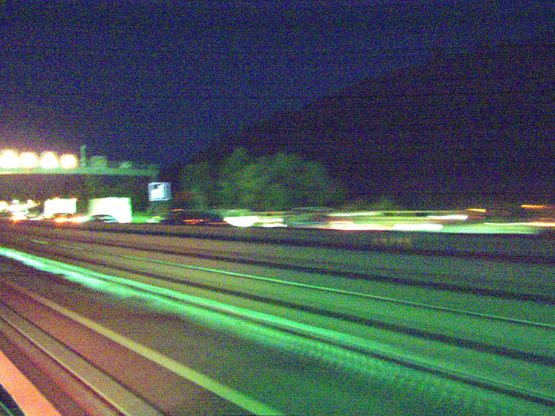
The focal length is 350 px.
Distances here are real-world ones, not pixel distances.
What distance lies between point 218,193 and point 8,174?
2374cm

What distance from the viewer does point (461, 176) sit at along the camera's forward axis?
7102 cm

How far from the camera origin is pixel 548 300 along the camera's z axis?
1.83 meters

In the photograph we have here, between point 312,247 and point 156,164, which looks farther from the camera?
point 156,164

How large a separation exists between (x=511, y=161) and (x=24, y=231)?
73752mm

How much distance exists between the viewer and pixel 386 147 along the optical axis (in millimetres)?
78362

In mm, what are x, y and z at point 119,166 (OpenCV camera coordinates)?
(-21149, -5417, 45238)

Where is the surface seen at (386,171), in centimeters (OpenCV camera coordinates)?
(2486, -815, 8039)

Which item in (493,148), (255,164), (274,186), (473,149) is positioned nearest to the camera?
(274,186)

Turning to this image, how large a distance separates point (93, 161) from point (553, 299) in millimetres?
47382

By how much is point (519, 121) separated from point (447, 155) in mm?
12713

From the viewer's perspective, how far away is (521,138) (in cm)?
6101

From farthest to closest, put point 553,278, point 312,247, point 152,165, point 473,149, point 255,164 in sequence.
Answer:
1. point 473,149
2. point 152,165
3. point 255,164
4. point 312,247
5. point 553,278

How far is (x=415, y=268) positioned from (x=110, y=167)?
157 ft

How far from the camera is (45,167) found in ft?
127

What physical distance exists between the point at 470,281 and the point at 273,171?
125ft

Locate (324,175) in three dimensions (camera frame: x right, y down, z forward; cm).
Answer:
(497, -339, 3739)

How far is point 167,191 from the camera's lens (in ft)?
161

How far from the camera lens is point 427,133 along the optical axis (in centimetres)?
8131

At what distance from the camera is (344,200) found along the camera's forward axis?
40.7 meters

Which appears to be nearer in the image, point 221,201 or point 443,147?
point 221,201

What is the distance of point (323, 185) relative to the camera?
36367 millimetres
